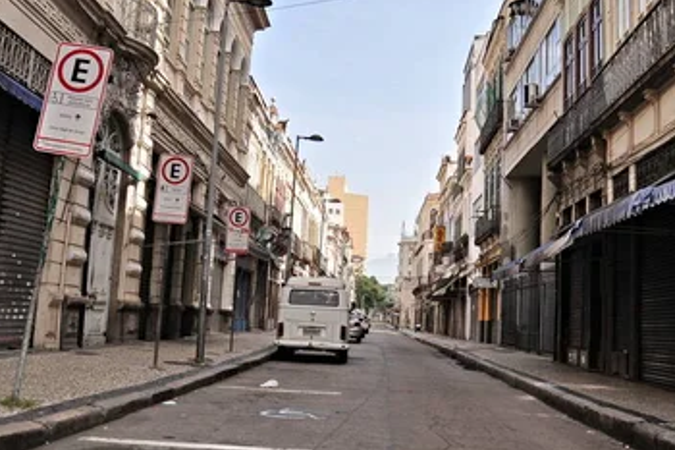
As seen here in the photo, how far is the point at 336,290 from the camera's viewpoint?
22.3m

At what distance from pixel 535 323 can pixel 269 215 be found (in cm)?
2191

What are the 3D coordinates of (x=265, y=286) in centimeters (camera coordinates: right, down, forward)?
(-404, 342, 4734)

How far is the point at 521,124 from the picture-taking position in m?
29.1

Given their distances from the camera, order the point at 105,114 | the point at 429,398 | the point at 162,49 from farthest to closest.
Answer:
1. the point at 162,49
2. the point at 105,114
3. the point at 429,398

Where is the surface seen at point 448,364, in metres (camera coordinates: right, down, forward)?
(3.32, 4.13, 25.42)

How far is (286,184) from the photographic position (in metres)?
56.5

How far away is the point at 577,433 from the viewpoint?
1004cm

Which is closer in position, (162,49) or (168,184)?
(168,184)

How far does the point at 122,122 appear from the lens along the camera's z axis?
1807cm

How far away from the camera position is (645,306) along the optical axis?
1581cm

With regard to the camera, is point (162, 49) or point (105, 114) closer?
point (105, 114)

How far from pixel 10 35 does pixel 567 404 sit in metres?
9.72

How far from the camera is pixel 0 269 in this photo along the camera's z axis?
1311cm

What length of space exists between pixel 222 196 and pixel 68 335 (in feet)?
51.6

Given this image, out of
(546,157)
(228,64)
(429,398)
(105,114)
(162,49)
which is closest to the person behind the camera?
(429,398)

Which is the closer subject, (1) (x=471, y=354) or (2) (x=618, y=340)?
(2) (x=618, y=340)

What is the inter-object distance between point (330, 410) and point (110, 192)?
9.31 meters

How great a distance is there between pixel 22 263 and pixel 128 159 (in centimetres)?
529

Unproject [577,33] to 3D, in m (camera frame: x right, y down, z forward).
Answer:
(6.06, -4.82, 20.86)

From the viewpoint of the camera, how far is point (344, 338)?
2183 centimetres

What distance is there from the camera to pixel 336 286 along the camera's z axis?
22.4m

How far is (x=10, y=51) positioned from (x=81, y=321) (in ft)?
20.3
